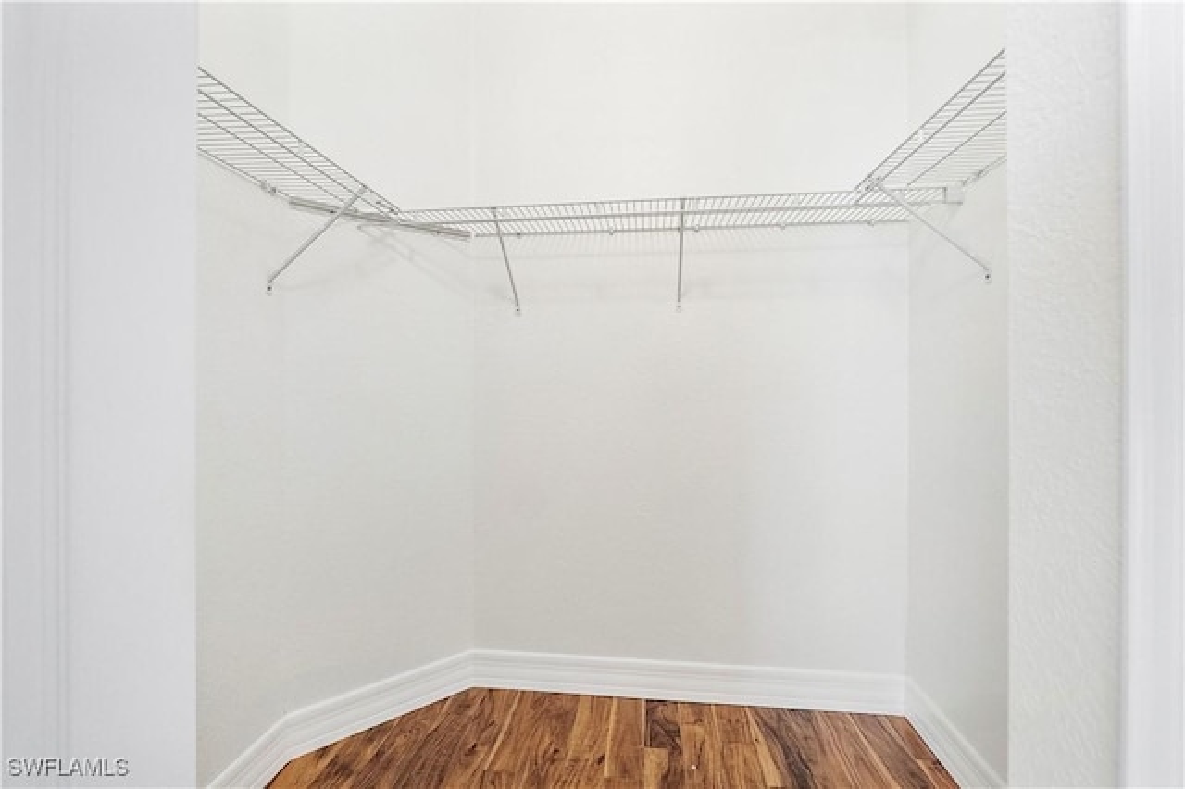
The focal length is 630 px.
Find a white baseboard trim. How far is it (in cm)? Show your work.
Position in the image: (691, 680)
Edge pixels: (476, 669), (902, 695)
Apparent size = sqrt((902 - 476)**2 + (695 - 669)**2) = 427 px
Real size ~ 126.4 cm
Distance = focal length * real size / apparent size = 630 * 126.4 / 427 = 186.5 cm
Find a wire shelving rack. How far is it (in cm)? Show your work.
Position in the image: (865, 202)
Edge pixels: (210, 158), (1004, 158)
Apparent size = 1004 - 210 = 794 px
Real size ~ 204.7 cm
Distance = focal length * real size / apparent size = 630 * 204.7 / 794 = 162.4 cm
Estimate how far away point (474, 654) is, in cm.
194.6
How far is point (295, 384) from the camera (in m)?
1.606
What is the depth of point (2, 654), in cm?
57.3
